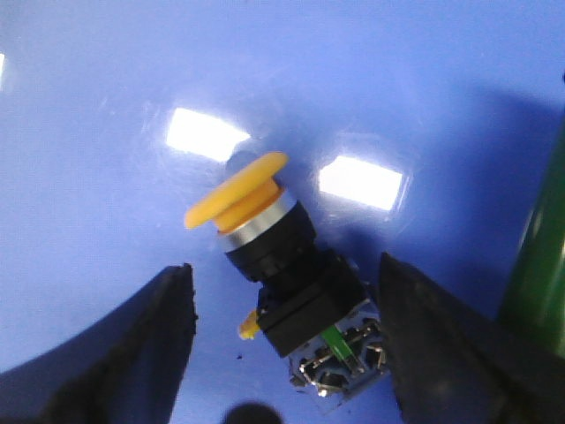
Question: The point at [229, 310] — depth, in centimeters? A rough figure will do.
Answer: About 16 centimeters from the camera.

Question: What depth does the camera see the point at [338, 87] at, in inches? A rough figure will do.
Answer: Its depth is about 6 inches.

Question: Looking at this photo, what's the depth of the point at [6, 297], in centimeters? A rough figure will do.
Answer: I'd estimate 16 centimeters.

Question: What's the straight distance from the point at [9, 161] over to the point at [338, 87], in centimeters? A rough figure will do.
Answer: 12 centimeters

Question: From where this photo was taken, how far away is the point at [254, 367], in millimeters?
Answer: 165 millimeters from the camera.

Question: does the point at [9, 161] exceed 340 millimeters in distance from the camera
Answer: No.

